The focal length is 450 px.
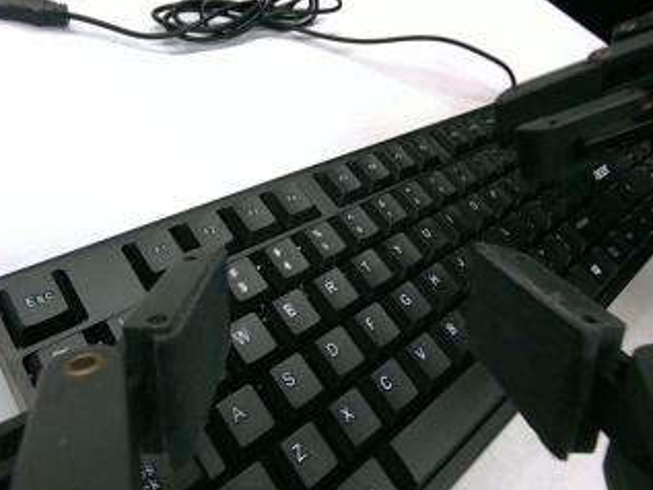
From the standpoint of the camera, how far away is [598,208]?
25.7 centimetres

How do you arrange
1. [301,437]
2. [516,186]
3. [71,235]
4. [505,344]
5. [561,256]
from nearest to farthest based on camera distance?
[505,344]
[301,437]
[71,235]
[561,256]
[516,186]

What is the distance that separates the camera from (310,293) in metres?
0.163

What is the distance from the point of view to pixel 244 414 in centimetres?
12.8

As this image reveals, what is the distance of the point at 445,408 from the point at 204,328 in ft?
0.340

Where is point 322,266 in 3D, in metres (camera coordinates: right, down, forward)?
(-0.002, 0.008, 0.169)

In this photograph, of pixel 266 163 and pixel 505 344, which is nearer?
pixel 505 344

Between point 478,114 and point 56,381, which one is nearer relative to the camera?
point 56,381

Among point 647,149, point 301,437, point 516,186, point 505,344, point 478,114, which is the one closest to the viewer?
point 505,344

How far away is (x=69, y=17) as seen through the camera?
226 mm

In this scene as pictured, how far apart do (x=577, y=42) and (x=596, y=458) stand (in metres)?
0.430

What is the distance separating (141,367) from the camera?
0.067 meters

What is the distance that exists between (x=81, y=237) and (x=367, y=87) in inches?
7.83

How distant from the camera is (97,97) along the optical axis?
0.208m

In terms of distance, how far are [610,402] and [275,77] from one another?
0.243 metres

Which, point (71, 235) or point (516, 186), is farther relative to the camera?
point (516, 186)

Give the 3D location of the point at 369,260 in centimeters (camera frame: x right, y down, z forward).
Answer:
(1.7, 0.6, 17.6)

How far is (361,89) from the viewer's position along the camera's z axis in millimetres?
286

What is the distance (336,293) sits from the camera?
0.531ft

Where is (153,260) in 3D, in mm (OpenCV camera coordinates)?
(-57, 5, 144)

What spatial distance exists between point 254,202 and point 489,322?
104 mm

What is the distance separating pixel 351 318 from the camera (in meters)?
0.160

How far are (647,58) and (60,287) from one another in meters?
0.236
